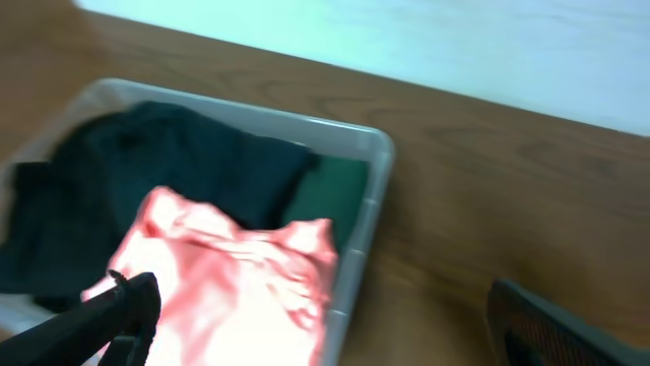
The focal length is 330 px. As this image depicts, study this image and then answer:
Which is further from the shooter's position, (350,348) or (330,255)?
(350,348)

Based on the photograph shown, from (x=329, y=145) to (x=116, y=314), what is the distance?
0.988 feet

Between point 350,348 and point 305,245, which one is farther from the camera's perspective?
point 350,348

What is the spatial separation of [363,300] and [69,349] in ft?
1.13

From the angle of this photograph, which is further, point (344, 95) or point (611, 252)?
point (344, 95)

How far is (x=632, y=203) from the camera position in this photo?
16.73 inches

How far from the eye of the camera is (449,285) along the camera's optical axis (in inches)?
14.99

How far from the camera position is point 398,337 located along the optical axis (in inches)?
13.88

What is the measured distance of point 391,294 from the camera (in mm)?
379

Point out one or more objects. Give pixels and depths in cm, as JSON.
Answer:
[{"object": "pink garment", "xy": [228, 280], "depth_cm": 26.1}]

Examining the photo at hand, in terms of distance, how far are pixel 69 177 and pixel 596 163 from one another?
2.152 ft

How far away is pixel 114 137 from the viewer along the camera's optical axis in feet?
1.06

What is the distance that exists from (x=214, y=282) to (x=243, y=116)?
0.19 metres

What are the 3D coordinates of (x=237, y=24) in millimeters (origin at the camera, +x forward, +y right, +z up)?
(651, -168, 311)

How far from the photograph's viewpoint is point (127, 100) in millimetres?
428

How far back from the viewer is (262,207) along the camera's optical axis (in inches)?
11.98

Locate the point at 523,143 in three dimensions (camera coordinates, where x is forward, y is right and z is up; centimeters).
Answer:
(49.3, 30.4, 5.7)

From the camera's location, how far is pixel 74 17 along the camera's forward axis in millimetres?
793
